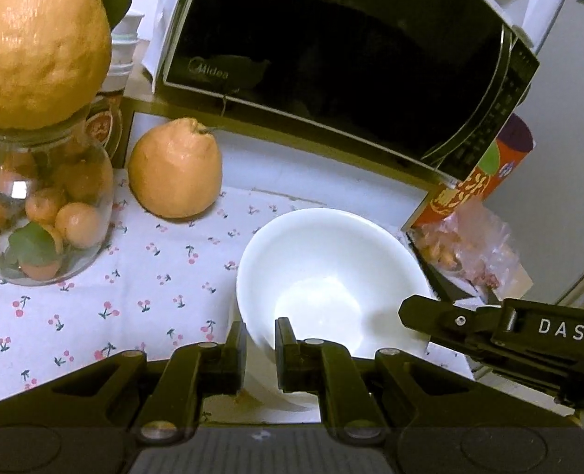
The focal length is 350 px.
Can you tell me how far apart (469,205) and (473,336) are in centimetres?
63.8

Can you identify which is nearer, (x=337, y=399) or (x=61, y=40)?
(x=337, y=399)

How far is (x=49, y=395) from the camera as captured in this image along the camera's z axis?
0.186ft

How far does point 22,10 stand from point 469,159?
1.689 ft

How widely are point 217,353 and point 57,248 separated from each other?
17.8cm

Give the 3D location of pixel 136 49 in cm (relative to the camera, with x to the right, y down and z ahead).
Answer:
(-23.5, -29.6, 44.1)

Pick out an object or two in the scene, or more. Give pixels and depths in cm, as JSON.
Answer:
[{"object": "white bowl", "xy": [328, 277], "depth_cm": 22.5}, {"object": "large orange fruit", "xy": [35, 45], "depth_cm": 10.6}, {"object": "loose orange fruit", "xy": [175, 168], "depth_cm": 28.2}, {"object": "cherry-print cloth", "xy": [87, 305], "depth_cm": 21.6}, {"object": "black-doored microwave", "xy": [337, 50], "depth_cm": 29.5}]

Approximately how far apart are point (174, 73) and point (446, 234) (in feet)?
2.001

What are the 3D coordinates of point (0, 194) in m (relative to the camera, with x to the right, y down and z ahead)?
(-0.188, -0.030, 0.164)

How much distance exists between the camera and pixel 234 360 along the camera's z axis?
0.100 meters

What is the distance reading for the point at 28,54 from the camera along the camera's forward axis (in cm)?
10.5

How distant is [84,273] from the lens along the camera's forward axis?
0.234m

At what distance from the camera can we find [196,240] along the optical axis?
318mm

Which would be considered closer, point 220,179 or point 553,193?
point 220,179

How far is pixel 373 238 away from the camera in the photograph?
215 millimetres

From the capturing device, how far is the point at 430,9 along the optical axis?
276 millimetres

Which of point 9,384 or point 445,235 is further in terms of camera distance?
point 445,235

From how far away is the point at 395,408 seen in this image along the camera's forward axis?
7.3 centimetres
